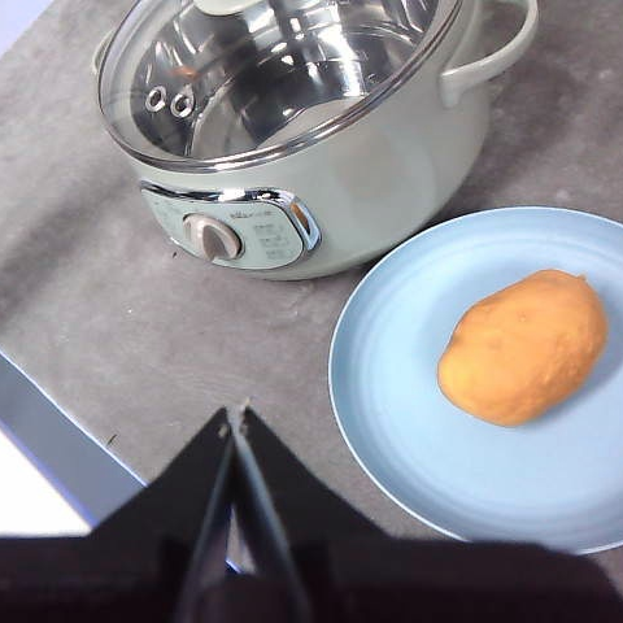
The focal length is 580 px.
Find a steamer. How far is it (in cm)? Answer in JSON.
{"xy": [382, 169], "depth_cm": 32.8}
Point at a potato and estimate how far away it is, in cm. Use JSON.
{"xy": [522, 347], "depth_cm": 28.6}
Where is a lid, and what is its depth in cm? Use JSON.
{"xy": [236, 91], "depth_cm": 47.4}
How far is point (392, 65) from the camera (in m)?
0.433
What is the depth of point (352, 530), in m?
0.081
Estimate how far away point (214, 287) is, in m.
0.457
